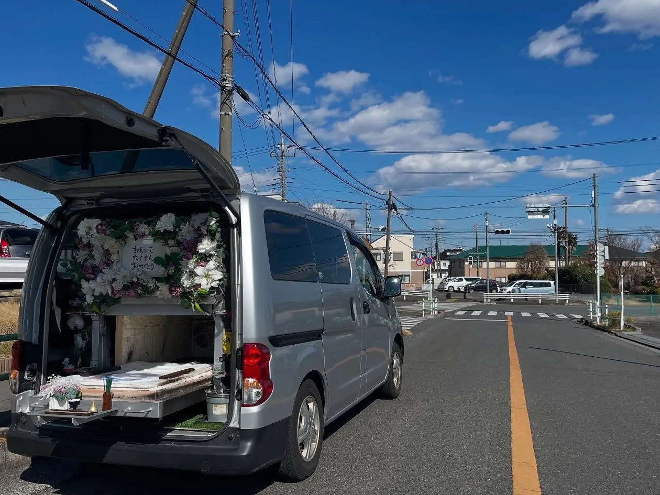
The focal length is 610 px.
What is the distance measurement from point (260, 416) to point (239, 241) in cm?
116

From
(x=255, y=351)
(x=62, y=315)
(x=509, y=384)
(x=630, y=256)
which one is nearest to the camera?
(x=255, y=351)

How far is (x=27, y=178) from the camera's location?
469 centimetres

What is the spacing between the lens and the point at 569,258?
3012 inches

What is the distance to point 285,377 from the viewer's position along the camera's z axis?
419cm

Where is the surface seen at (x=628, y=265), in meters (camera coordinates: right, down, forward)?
(35.69, 2.22, 73.38)

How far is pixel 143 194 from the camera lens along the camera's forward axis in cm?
467

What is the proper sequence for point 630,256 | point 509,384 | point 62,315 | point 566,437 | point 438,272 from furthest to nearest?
point 630,256
point 438,272
point 509,384
point 566,437
point 62,315

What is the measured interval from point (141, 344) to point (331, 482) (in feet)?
6.66

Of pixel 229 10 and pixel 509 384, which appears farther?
pixel 229 10

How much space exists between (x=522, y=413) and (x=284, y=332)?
408 cm

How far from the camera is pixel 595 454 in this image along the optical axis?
5422mm

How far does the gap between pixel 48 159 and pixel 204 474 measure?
2.49 meters

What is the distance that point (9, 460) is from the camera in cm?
491

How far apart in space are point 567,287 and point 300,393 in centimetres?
6228

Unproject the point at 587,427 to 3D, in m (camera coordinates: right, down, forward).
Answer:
(2.72, 1.90, 6.43)

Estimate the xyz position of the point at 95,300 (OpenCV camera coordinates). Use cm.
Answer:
(-185, 42, 475)

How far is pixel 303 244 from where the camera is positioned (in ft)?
16.2

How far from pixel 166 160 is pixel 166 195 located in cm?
52

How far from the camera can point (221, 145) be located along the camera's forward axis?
11.9 metres

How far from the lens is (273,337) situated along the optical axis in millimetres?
4080

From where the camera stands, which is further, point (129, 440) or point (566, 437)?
point (566, 437)

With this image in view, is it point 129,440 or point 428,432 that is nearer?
point 129,440
